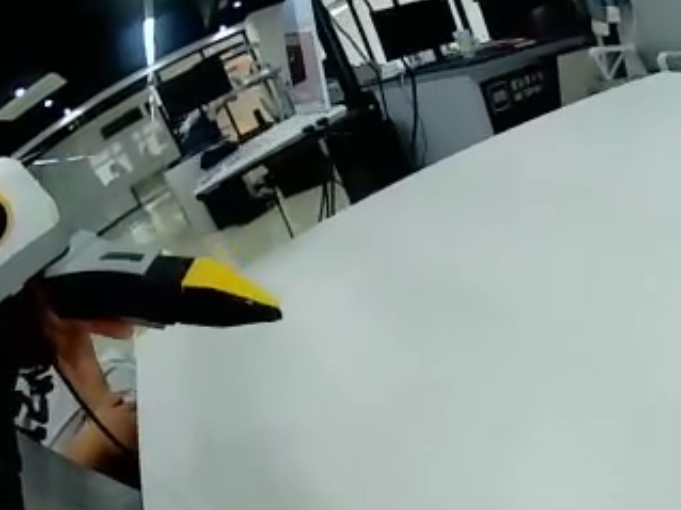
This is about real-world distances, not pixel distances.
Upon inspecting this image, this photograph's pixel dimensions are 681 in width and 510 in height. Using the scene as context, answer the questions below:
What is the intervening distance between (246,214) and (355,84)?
3458mm

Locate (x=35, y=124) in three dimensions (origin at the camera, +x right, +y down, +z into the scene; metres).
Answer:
(-3.954, -1.875, 4.750)

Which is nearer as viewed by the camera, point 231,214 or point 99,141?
point 231,214

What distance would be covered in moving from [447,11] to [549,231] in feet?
8.82

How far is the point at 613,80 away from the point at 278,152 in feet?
6.74

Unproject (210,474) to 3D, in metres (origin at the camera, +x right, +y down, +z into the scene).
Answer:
(-0.088, 0.140, 0.262)

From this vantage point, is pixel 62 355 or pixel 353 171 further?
pixel 353 171

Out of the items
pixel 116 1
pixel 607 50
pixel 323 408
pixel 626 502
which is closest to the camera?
pixel 626 502

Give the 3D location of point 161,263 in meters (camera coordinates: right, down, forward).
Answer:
(-0.088, 0.002, 0.209)

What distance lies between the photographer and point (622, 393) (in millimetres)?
190

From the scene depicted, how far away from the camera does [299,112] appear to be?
2.871 feet

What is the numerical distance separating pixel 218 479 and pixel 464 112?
2.17 meters

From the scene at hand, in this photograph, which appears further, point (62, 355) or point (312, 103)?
point (312, 103)

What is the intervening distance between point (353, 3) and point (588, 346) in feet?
17.94

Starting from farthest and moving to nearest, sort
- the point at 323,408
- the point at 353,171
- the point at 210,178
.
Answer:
the point at 353,171 > the point at 210,178 > the point at 323,408

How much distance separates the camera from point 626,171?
0.41m

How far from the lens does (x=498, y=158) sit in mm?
573

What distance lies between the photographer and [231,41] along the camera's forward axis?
5.35 m

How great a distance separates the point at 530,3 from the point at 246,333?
3.33 m

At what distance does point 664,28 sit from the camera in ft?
5.06

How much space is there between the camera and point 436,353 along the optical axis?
0.28 metres

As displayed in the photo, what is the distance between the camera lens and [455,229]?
0.43 m

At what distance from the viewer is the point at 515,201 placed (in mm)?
438
